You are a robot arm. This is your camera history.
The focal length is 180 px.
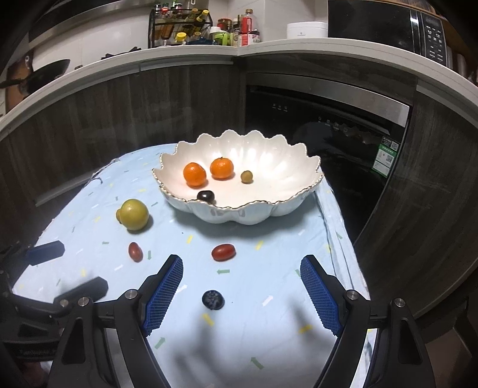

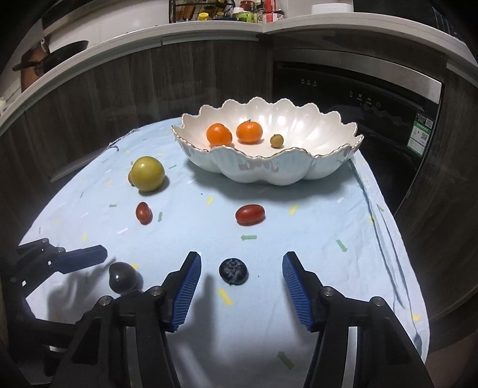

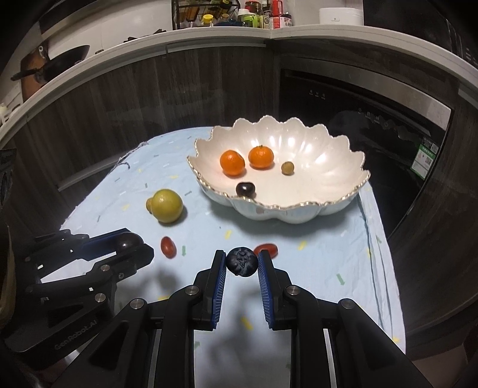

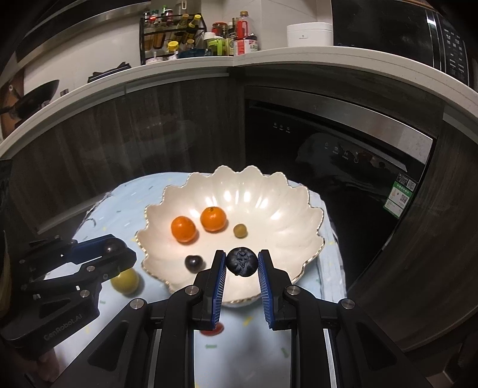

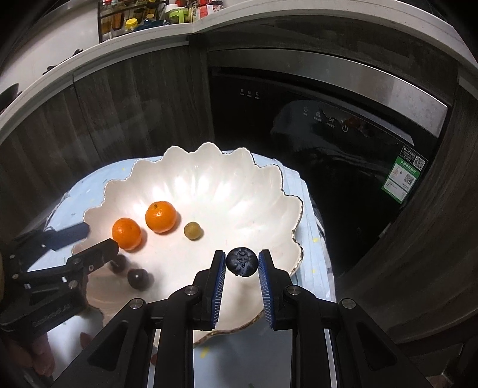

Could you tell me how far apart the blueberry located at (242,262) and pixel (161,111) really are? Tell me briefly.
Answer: About 0.557 m, straight-line.
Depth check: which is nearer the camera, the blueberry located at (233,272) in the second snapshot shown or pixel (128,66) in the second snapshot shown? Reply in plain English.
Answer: Going with the blueberry located at (233,272) in the second snapshot shown.
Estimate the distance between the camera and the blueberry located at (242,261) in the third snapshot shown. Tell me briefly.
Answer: That's 0.113 m.
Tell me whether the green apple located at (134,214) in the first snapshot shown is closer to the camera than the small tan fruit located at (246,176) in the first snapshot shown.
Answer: yes
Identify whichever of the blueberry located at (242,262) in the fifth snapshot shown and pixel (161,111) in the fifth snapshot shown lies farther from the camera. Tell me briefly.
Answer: That would be pixel (161,111) in the fifth snapshot shown.
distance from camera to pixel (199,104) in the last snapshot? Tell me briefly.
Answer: Depth: 0.547 m.
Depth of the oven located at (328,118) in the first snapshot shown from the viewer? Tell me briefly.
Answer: Roughly 0.392 m.
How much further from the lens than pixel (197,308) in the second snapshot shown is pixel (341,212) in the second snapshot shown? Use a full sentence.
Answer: Pixel (341,212) in the second snapshot shown is farther by 0.063 m.
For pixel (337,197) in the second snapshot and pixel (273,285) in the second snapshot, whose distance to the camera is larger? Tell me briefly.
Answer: Pixel (337,197) in the second snapshot.
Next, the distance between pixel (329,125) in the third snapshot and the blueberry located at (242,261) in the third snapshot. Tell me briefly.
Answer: 0.515 m or so.
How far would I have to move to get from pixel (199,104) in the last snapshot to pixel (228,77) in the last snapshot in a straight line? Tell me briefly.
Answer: Close to 0.184 m.
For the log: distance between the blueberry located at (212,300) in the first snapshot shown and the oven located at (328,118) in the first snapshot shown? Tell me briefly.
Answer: Estimated: 0.463 m.
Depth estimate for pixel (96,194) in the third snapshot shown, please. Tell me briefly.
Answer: 0.304 m from the camera.
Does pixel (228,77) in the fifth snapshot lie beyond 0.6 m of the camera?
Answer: no
